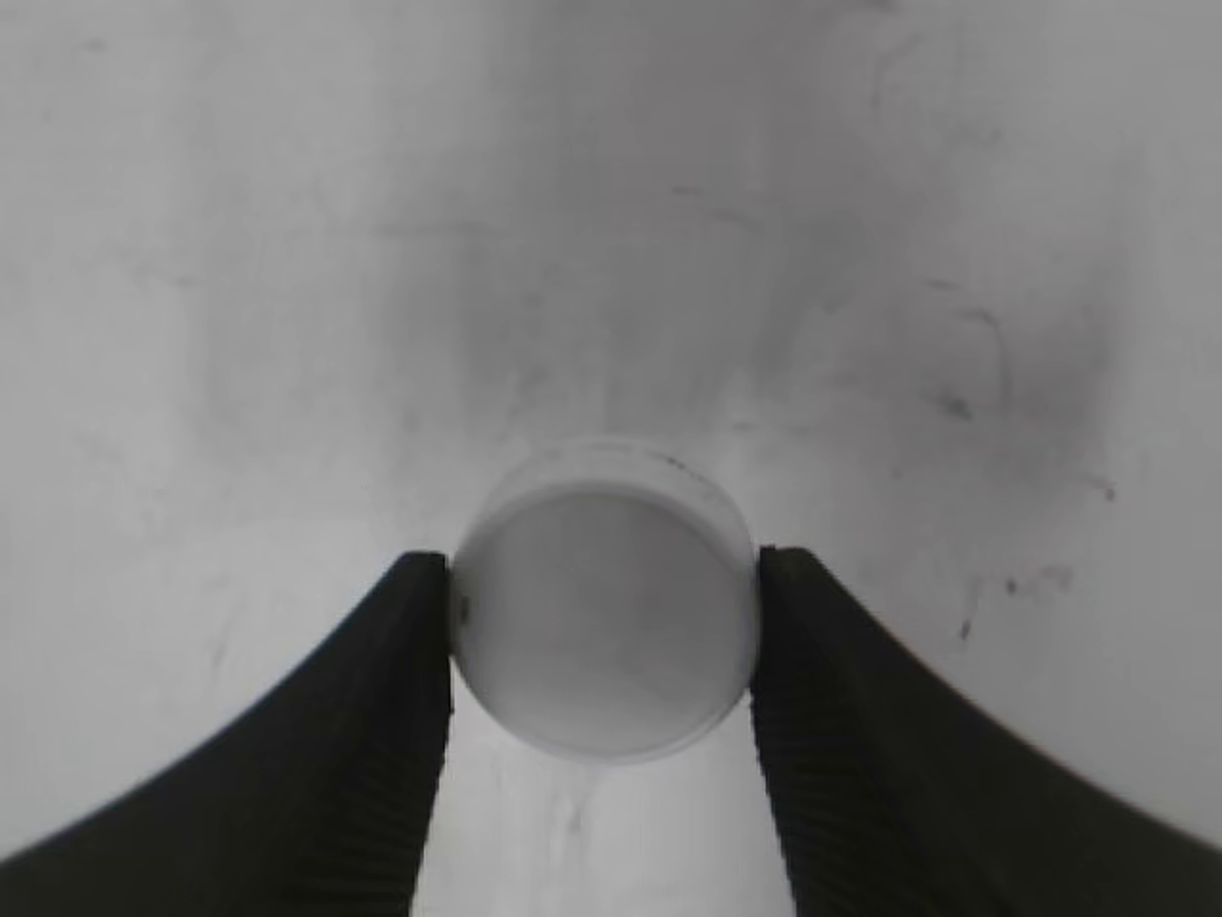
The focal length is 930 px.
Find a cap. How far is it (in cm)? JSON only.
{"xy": [602, 619], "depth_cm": 10.9}
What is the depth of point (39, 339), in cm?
15.0
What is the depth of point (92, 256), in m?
0.15
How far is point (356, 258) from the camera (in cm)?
14.7
